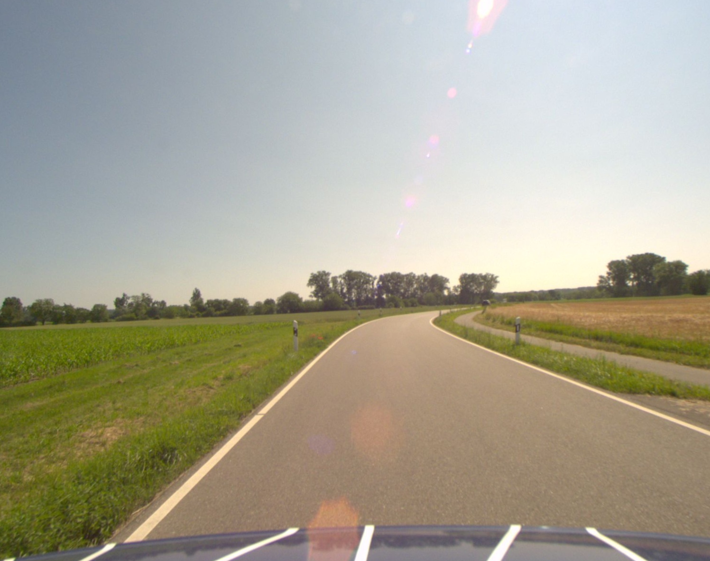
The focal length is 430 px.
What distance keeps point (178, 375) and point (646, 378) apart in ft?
47.0

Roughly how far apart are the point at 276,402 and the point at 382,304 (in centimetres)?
4249

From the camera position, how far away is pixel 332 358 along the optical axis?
1356 cm

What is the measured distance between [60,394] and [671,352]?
1808cm

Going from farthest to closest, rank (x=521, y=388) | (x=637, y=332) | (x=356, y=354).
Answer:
(x=637, y=332) → (x=356, y=354) → (x=521, y=388)

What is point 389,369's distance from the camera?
36.0 ft

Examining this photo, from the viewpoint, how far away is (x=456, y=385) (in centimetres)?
857

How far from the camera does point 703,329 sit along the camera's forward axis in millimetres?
16217

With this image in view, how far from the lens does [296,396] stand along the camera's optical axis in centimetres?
805

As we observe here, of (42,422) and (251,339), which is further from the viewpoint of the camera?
(251,339)

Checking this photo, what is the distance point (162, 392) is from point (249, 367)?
452 centimetres

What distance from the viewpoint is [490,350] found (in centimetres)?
1445

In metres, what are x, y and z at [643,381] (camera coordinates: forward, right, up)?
(8.50, 5.94, -2.05)

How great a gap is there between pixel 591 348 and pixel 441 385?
958 cm

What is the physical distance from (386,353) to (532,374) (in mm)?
5819

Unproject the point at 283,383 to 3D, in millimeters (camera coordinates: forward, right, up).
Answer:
(9014, -1470, -2172)

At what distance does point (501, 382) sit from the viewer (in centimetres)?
872

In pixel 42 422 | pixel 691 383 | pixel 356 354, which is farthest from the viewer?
pixel 356 354

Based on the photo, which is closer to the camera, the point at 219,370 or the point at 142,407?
the point at 142,407

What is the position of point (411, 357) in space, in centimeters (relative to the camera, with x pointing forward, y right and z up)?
(1339, 181, -241)

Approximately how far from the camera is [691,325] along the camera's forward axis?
58.9ft

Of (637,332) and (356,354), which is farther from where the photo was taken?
(637,332)

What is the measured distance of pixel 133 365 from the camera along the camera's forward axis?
60.8ft
